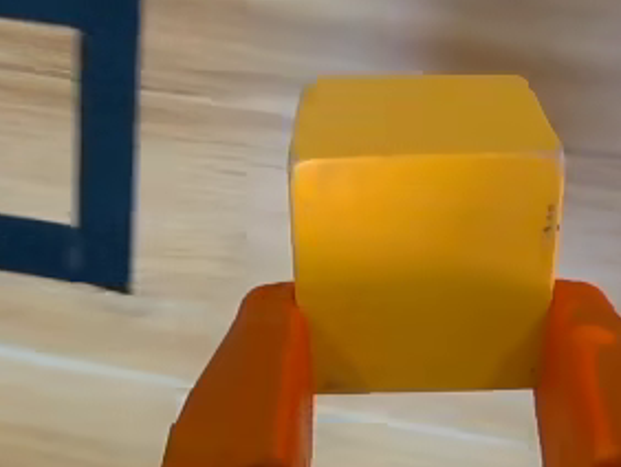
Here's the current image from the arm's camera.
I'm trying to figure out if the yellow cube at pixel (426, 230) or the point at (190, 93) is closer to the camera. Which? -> yellow cube at pixel (426, 230)
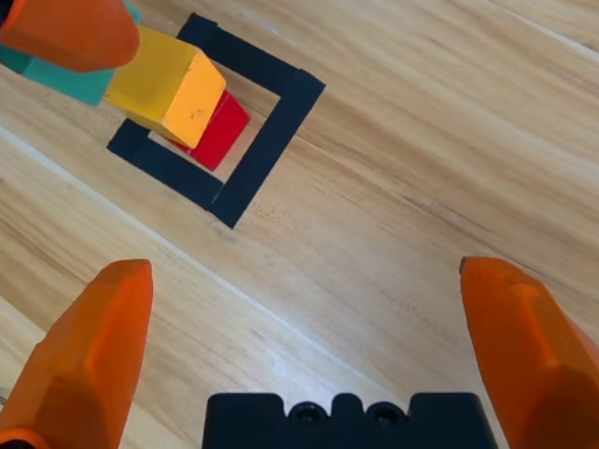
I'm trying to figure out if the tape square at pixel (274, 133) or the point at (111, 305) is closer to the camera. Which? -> point at (111, 305)
